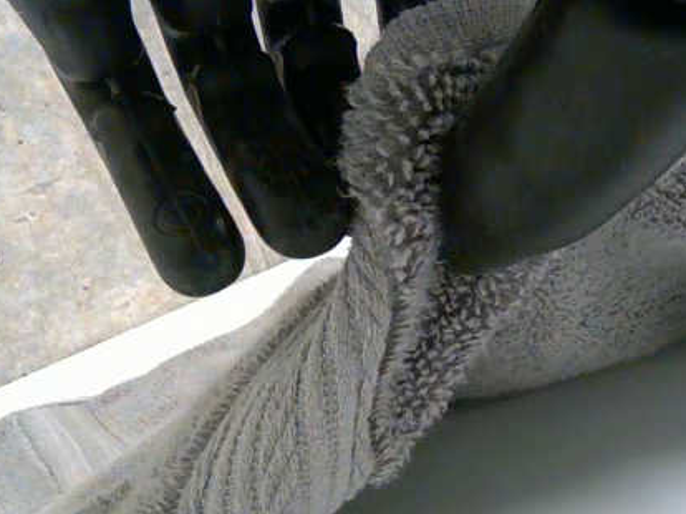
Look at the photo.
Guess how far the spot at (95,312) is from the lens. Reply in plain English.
In camera coordinates, the spot at (95,312) has a depth of 58.7cm.
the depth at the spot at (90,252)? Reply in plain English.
The distance between the lens and the spot at (90,252) is 58.4cm.
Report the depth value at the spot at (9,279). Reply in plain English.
The spot at (9,279) has a depth from the camera of 55.6cm.
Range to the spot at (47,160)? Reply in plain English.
From the viewpoint of this photo, the spot at (47,160) is 56.5cm away.
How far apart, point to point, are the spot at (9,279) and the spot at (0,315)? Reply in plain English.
Between the spot at (9,279) and the spot at (0,315), the distance is 3.1cm.
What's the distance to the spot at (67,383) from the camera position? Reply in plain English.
The depth of the spot at (67,383) is 52.3cm.
